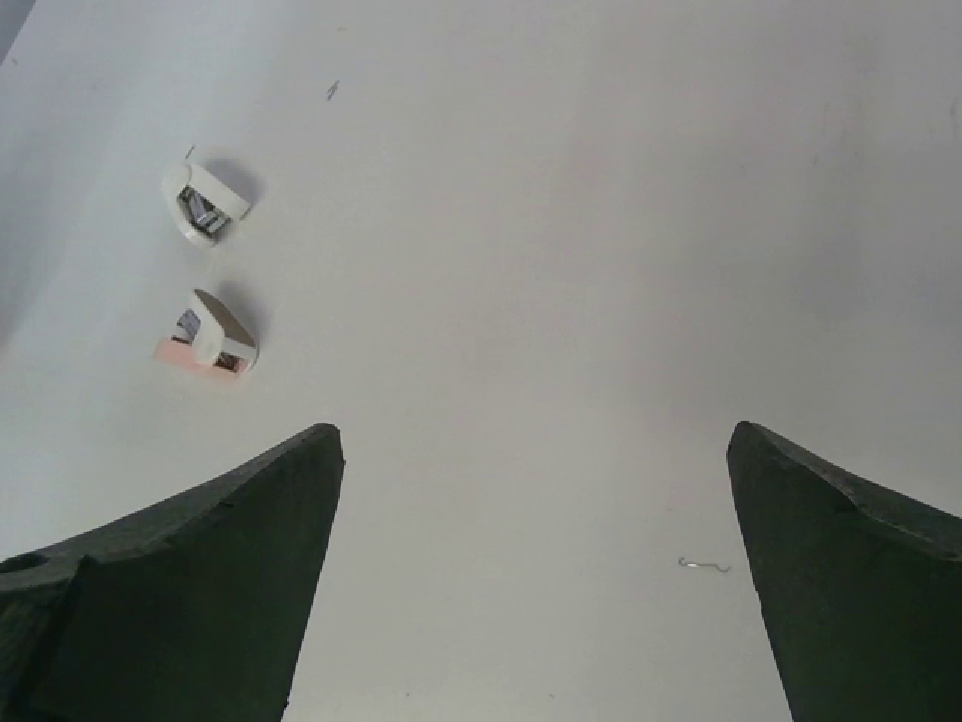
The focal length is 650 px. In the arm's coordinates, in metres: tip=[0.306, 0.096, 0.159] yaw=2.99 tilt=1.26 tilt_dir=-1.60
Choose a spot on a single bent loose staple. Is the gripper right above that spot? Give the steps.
Single bent loose staple: pixel (702, 564)
Spot straight below the gripper: (663, 511)
Error right in the image ≈ 0.015 m
Error up in the image ≈ -0.023 m
Image right, in the arm's axes = (cos(yaw), sin(yaw)) = (cos(2.99), sin(2.99)) = (-0.989, 0.151)
Image up, in the arm's axes = (-sin(yaw), cos(yaw)) = (-0.151, -0.989)
Move = error right × image right + error up × image up = 0.015 × (-0.989, 0.151) + (-0.023) × (-0.151, -0.989) = (-0.011, 0.025) m
Goal = tip + move = (0.306, 0.096) + (-0.011, 0.025) = (0.295, 0.121) m
Distance to move = √((-0.011)² + 0.025²) = 0.027 m
Lined up (within 0.02 m)? 0.027 ≥ 0.02, so no
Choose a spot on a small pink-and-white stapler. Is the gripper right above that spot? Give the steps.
Small pink-and-white stapler: pixel (208, 339)
Spot straight below the gripper: (663, 511)
Error right in the image ≈ -0.259 m
Error up in the image ≈ 0.109 m
Image right, in the arm's axes = (cos(yaw), sin(yaw)) = (cos(2.99), sin(2.99)) = (-0.989, 0.151)
Image up, in the arm's axes = (-sin(yaw), cos(yaw)) = (-0.151, -0.989)
Move = error right × image right + error up × image up = -0.259 × (-0.989, 0.151) + 0.109 × (-0.151, -0.989) = (0.240, -0.147) m
Goal = tip + move = (0.306, 0.096) + (0.240, -0.147) = (0.546, -0.051) m
Distance to move = √(0.240² + (-0.147)²) = 0.281 m
Lined up (within 0.02 m)? 0.281 ≥ 0.02, so no
